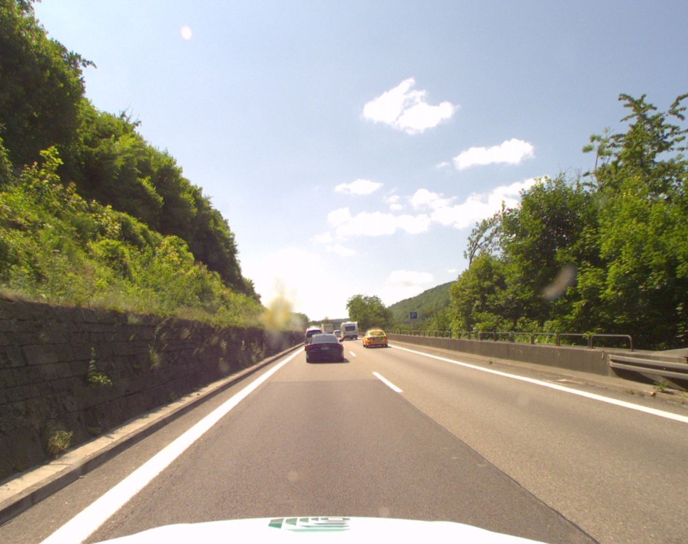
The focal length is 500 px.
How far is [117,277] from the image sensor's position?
1489 centimetres

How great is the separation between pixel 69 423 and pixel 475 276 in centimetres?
3439

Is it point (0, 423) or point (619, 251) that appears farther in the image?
point (619, 251)

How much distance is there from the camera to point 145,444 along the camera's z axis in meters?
6.54

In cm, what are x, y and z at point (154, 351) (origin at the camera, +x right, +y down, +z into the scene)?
(-393, 161, 990)

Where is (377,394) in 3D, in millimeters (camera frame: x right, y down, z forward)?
(739, 2918, 11886)

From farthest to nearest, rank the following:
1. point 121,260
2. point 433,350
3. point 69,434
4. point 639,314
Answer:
point 433,350
point 639,314
point 121,260
point 69,434

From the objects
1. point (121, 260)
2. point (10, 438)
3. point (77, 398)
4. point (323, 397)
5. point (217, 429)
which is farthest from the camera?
point (121, 260)

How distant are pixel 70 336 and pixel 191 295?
1669 centimetres

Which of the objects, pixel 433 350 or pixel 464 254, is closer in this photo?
pixel 433 350

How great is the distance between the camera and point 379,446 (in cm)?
643

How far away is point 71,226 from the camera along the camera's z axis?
13.4 m

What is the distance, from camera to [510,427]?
7.84 m

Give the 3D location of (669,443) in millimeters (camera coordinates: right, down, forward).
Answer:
(4157, 2215, 6663)

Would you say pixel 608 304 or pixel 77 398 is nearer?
pixel 77 398

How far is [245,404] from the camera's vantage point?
10.4 metres

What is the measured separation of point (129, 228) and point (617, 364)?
20.4 metres

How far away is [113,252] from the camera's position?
51.7 ft

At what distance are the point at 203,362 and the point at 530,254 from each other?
52.1ft

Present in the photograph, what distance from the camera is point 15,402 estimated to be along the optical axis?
5.10 metres

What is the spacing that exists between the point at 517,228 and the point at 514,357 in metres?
7.14

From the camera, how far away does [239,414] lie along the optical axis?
8.99 meters

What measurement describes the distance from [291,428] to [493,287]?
101 feet
